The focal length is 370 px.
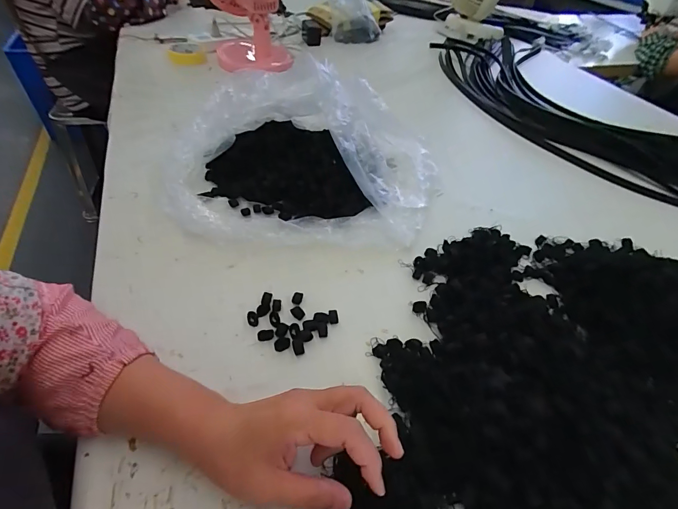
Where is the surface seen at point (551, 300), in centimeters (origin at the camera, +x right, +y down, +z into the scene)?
(27.0, 5.8, 46.6)

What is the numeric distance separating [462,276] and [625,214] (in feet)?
1.400

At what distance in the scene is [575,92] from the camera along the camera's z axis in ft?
4.056

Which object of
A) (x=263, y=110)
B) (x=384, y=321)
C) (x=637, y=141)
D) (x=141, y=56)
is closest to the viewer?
(x=384, y=321)

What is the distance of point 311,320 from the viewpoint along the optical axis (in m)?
0.412

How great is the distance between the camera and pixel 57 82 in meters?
1.210

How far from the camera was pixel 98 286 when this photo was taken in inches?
16.99

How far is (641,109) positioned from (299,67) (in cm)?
115.8

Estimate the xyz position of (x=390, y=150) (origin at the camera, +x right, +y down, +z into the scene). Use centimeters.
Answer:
(9.4, -19.1, 67.4)

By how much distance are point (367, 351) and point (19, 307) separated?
0.310m

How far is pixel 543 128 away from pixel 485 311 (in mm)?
582

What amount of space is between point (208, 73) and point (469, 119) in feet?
2.072

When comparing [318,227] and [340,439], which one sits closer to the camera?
[340,439]

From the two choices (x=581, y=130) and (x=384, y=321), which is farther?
(x=581, y=130)

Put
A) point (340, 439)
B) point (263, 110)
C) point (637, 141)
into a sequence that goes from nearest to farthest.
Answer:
1. point (340, 439)
2. point (263, 110)
3. point (637, 141)

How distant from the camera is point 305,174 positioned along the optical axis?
566 mm

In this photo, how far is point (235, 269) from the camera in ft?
1.515

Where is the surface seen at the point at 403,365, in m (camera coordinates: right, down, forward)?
(0.066, 0.113, 0.376)

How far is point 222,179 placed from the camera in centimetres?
57.9

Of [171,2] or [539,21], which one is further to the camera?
[539,21]

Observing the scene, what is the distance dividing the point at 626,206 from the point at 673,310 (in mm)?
320

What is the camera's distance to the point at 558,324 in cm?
41.6

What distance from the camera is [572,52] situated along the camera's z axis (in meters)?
1.236
